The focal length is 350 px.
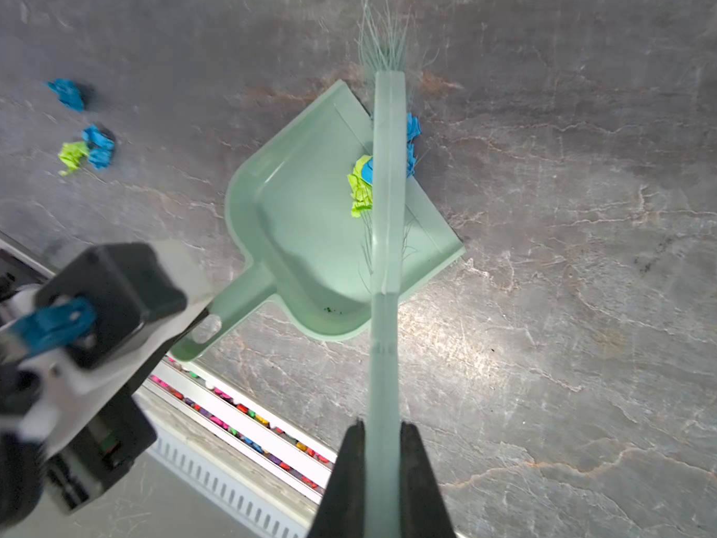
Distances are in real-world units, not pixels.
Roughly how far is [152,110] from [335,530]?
362 mm

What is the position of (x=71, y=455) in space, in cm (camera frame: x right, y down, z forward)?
(-12.3, 7.5, 16.4)

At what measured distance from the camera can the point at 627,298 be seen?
21.9 cm

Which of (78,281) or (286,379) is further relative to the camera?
(286,379)

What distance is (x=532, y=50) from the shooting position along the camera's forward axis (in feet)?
0.681

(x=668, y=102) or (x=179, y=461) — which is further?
(x=179, y=461)

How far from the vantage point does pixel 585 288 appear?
22.7 cm

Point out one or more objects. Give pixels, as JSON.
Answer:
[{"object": "matching brush", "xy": [386, 160]}]

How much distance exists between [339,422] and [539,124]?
27.3 centimetres

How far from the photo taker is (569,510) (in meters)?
0.264

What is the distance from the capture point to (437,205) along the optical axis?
24.9 cm

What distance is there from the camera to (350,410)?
0.313 metres

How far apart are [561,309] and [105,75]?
1.425ft

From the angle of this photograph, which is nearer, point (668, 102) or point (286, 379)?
point (668, 102)

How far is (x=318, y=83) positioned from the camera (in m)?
0.261

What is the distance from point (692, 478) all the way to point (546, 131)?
23.8cm

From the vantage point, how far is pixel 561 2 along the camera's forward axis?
0.646 ft

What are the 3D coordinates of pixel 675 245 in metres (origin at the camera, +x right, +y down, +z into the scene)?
(0.196, -0.014, 0.204)
